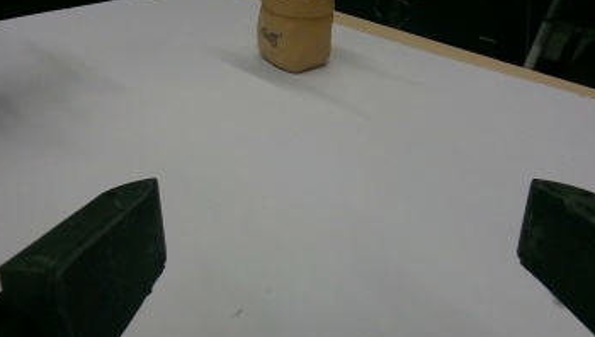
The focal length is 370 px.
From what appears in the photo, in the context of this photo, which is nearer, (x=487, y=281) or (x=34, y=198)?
(x=487, y=281)

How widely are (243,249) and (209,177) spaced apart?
0.225ft

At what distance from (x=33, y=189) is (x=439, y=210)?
266mm

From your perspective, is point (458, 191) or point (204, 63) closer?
point (458, 191)

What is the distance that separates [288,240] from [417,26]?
6.420 feet

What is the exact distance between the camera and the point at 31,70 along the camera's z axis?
377mm

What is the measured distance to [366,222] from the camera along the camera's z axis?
0.747 ft

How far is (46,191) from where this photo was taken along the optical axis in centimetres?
24.3

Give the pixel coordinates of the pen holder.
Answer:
(294,22)

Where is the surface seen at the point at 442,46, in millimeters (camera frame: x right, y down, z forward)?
(207, -173, 517)

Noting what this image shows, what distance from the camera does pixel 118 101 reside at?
0.336 meters

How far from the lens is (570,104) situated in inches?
13.76

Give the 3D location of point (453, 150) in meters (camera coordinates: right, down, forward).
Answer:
(0.123, -0.014, 0.287)

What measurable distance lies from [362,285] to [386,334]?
0.028 metres

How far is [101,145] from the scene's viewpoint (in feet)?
0.931

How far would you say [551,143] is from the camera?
0.296 meters

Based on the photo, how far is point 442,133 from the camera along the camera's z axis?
30.6 centimetres
